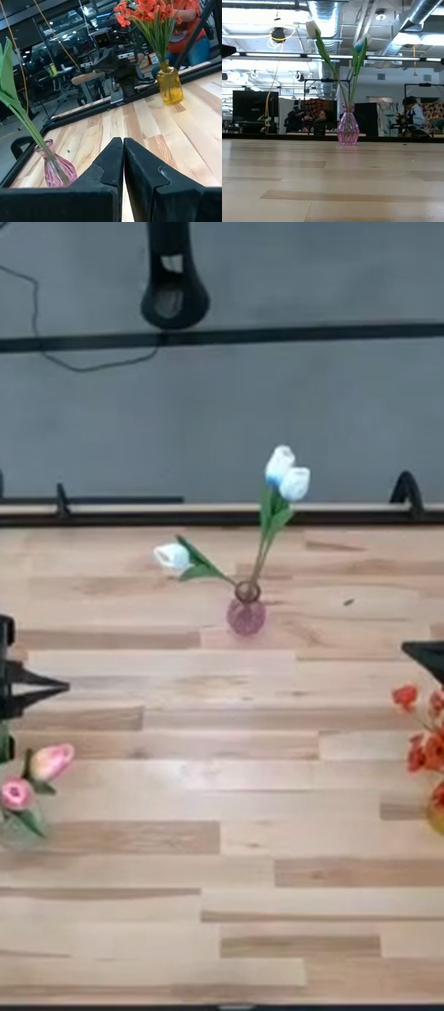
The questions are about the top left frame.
will need to grip the yellow vase at (169, 85), how wide is it
Use meters. Number only.
=> 0.061
What's the real length of the yellow vase at (169, 85), longest dimension? Use meters. Number only.
=> 0.125
Camera-to-yellow vase at (169, 85) range? Use meters. Number only.
=> 0.583
